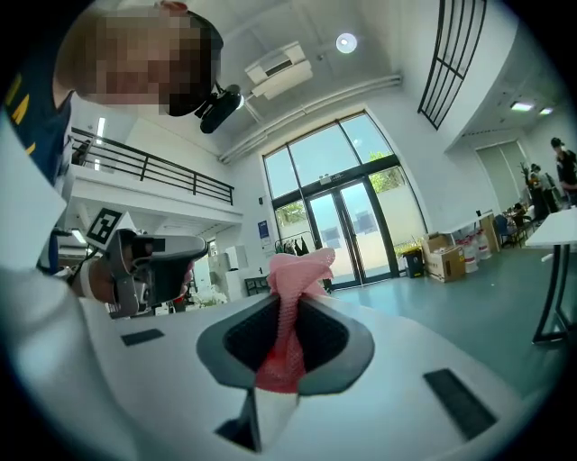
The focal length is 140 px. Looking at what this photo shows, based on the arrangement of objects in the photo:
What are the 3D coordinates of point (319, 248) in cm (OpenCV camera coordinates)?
(73.1, 52.2, 324.1)

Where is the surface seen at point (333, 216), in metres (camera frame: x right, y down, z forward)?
(1.054, -0.249, 3.194)

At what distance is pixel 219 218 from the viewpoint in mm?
3245

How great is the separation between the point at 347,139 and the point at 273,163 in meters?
2.291

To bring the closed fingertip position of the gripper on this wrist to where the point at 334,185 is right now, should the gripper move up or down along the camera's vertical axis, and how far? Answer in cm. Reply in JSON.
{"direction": "up", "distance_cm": 108.6}

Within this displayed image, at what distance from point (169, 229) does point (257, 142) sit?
3.754 meters

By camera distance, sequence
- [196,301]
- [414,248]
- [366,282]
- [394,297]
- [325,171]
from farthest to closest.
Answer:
[325,171]
[366,282]
[414,248]
[394,297]
[196,301]

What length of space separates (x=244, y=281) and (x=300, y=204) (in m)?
2.547

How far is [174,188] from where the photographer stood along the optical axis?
8.306 ft

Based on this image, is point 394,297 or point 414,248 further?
point 414,248

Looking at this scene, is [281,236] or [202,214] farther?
[281,236]

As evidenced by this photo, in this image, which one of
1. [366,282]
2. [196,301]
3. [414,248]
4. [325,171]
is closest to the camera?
[196,301]

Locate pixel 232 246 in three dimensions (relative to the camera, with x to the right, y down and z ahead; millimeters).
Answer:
(-1808, 614, 4041)

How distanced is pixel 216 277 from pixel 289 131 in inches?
190.78

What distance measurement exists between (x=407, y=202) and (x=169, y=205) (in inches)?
198.53

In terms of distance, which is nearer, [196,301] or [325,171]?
[196,301]

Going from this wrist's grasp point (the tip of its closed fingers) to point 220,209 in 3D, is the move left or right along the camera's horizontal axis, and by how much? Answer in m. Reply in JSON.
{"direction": "left", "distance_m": 1.793}

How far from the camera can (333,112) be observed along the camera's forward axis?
298.8 cm

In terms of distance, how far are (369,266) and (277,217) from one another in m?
2.663

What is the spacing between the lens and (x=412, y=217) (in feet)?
7.866

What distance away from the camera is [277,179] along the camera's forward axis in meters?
3.911

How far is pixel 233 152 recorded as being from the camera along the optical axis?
395.7 centimetres

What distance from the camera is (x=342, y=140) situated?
322.0cm

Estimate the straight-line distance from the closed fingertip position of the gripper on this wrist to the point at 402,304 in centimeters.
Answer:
233.2

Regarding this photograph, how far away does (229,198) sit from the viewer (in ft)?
13.435

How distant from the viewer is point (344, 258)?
2.988 meters

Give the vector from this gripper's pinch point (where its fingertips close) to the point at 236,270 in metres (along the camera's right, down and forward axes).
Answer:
(-1.401, 1.113, 3.259)
